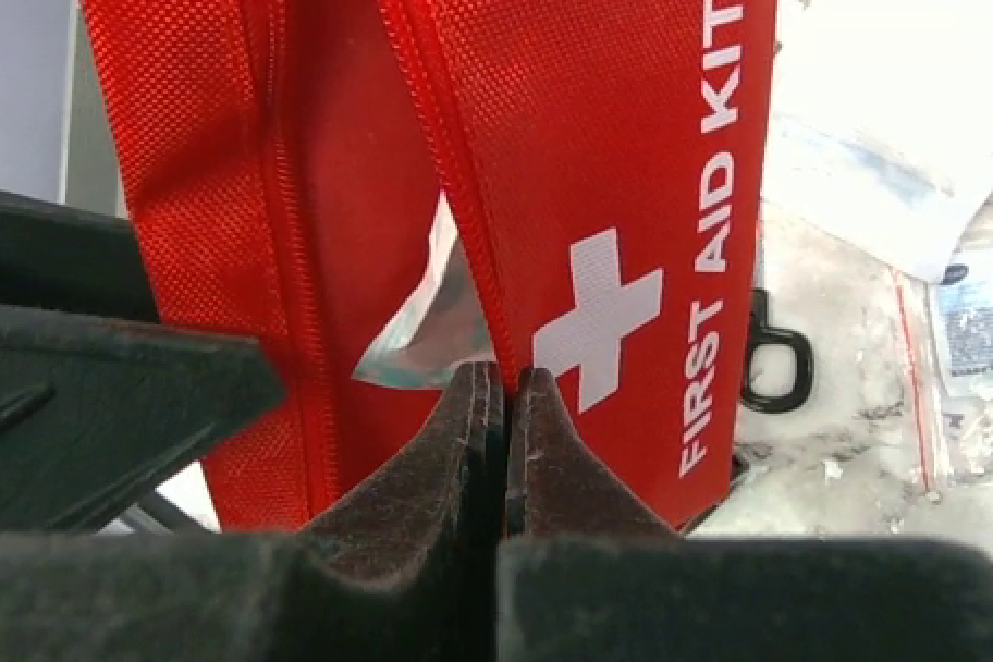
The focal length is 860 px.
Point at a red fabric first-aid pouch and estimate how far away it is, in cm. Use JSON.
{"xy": [506, 9], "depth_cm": 12.1}
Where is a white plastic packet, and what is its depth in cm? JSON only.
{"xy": [933, 53], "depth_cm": 31.1}
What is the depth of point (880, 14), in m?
0.32
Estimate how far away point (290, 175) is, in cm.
14.5
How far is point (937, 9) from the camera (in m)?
0.31
